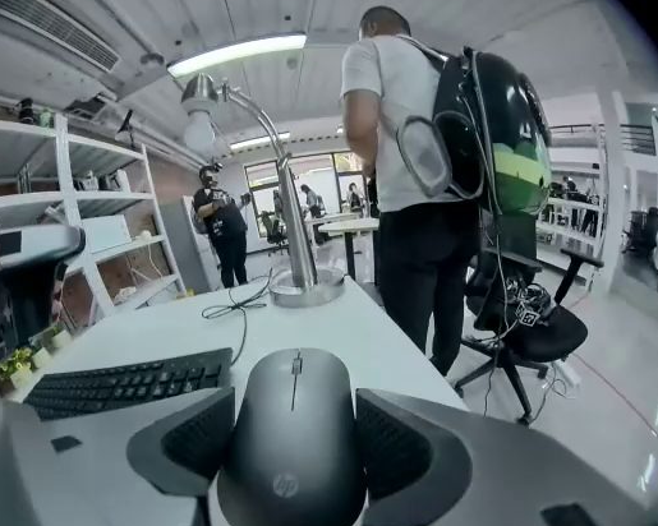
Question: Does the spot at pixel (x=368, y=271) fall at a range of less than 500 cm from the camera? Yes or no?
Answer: yes

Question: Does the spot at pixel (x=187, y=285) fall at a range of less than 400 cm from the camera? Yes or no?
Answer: yes

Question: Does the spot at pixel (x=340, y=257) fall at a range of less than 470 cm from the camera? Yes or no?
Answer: yes

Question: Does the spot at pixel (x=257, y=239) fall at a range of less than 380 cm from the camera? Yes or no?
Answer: no

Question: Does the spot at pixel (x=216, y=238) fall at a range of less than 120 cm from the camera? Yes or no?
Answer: no

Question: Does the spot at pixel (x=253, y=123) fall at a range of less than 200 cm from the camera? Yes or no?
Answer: no

